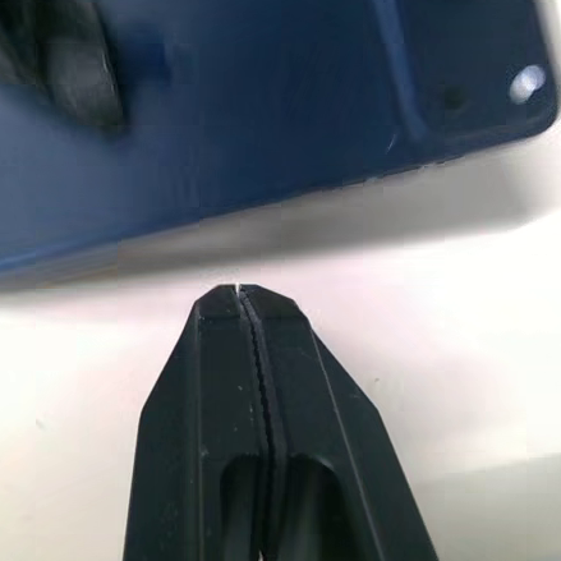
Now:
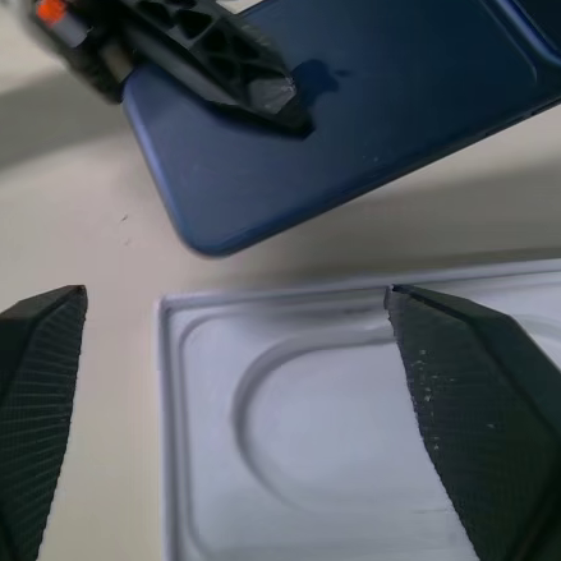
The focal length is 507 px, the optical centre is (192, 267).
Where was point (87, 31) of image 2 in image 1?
out of view
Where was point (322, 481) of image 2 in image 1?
out of view
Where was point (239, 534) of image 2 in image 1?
out of view
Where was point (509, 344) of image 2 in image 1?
on the gripper
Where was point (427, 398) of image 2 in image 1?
on the gripper
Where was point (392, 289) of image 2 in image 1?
on the gripper
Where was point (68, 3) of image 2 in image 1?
out of view
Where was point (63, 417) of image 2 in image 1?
on the gripper
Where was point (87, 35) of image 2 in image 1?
out of view
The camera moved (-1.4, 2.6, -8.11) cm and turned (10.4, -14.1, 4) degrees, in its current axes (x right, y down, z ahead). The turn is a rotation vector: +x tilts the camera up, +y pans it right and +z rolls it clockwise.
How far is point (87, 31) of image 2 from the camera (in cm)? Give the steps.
In image 1: out of view, so can't triangulate
Depth ≈ 15.4 cm
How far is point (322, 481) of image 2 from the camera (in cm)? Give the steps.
In image 1: out of view, so can't triangulate
Depth ≈ 16.1 cm
